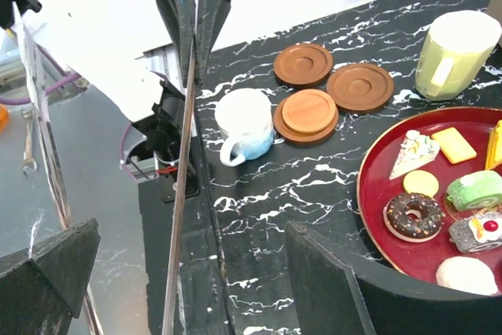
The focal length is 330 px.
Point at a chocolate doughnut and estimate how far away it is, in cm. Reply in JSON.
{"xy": [417, 229], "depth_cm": 42.5}
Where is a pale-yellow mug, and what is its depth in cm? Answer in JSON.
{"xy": [464, 34], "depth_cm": 45.6}
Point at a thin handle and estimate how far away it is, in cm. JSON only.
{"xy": [228, 144], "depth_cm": 50.9}
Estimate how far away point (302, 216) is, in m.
0.508
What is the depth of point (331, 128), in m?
0.553
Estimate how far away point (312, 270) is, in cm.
11.1
